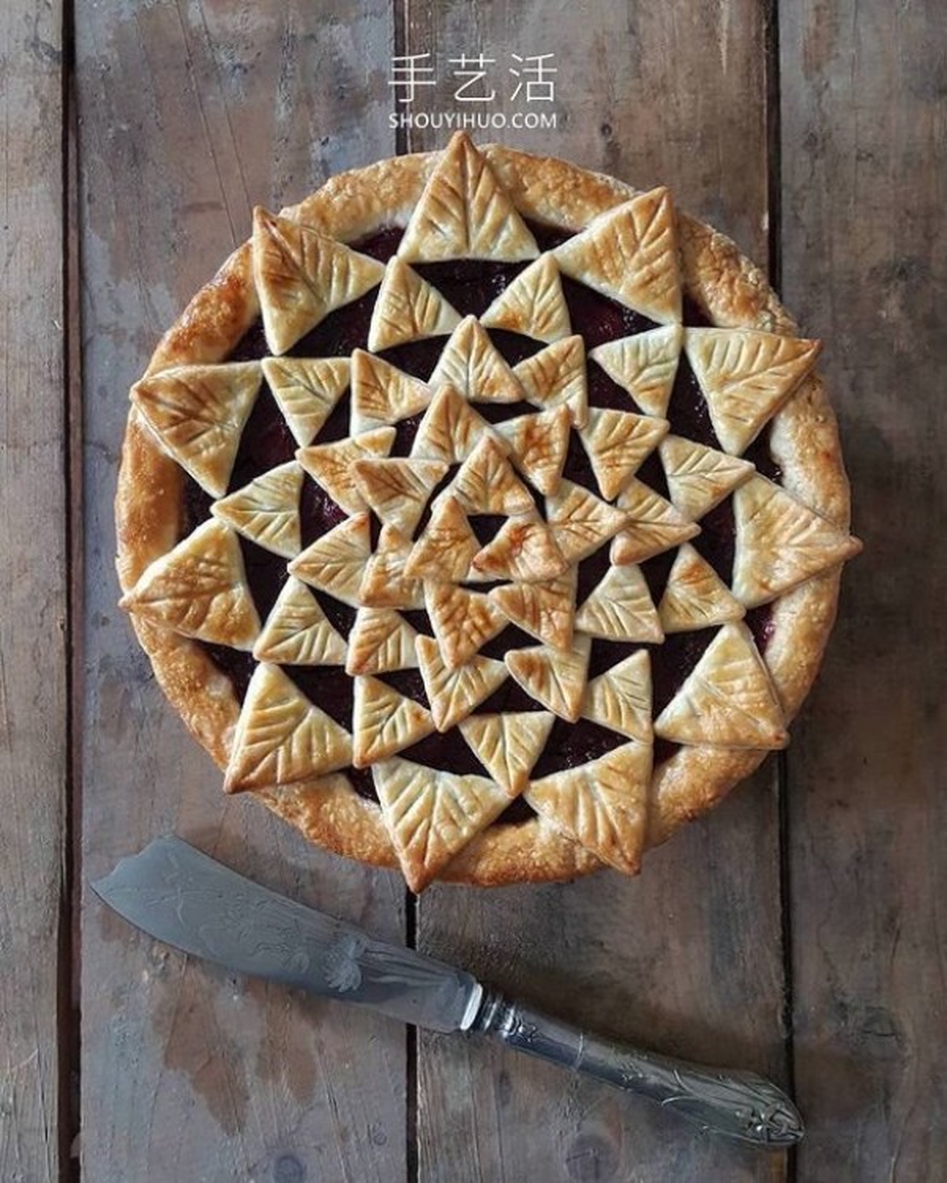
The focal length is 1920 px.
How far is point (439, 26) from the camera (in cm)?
73.5
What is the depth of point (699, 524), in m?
0.642
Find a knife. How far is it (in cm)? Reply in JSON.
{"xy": [407, 988], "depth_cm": 70.5}
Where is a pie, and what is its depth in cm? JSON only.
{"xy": [483, 519], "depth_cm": 63.4}
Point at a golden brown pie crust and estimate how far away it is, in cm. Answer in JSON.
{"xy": [534, 202], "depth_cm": 64.9}
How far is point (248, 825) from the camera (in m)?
0.732
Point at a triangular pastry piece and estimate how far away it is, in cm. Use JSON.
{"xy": [303, 276], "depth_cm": 64.2}
